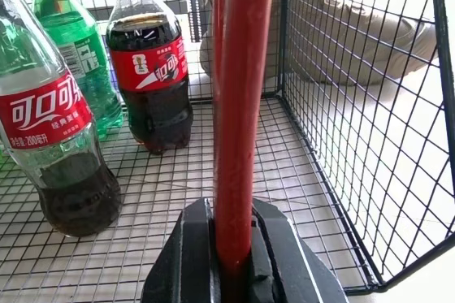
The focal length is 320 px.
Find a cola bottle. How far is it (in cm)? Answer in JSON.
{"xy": [145, 44], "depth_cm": 24.2}
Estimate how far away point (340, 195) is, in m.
0.24
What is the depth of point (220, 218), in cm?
6.3
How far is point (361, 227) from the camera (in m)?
0.21
